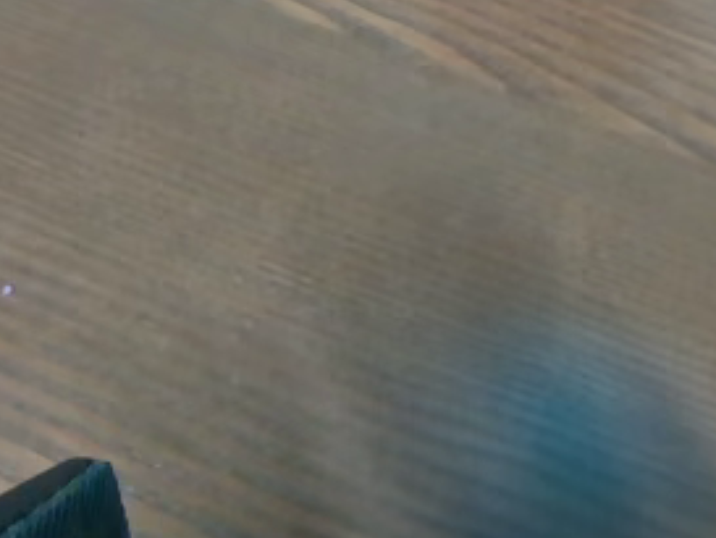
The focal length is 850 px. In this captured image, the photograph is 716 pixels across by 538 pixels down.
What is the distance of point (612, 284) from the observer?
0.839 feet

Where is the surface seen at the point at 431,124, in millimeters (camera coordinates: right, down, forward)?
(25, -48, 283)

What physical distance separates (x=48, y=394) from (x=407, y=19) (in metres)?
0.177

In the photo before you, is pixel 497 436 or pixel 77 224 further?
pixel 77 224

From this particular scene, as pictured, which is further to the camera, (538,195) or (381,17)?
(381,17)

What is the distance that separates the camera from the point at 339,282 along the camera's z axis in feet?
0.809

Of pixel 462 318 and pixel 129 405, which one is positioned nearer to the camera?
pixel 129 405

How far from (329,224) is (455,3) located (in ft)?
0.382

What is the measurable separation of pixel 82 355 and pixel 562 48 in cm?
19.8

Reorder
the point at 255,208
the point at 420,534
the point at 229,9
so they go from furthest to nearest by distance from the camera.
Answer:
the point at 229,9 > the point at 255,208 > the point at 420,534

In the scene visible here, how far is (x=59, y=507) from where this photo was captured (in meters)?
0.091

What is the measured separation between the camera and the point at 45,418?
21.8 centimetres

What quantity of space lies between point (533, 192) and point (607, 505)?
0.335 ft

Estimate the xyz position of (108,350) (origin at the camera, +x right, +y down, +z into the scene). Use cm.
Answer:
(-6.1, 2.0, 22.9)

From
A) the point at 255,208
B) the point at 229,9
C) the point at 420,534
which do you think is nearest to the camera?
the point at 420,534

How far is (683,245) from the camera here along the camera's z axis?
10.51 inches

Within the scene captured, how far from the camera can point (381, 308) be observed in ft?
0.797

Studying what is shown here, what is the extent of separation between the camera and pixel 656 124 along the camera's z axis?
0.972ft

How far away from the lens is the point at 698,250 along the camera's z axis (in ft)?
0.873

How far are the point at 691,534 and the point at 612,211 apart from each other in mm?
105

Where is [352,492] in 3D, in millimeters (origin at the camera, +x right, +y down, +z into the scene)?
(0, 54, 214)

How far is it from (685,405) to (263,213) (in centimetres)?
13.4

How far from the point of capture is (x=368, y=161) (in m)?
0.272
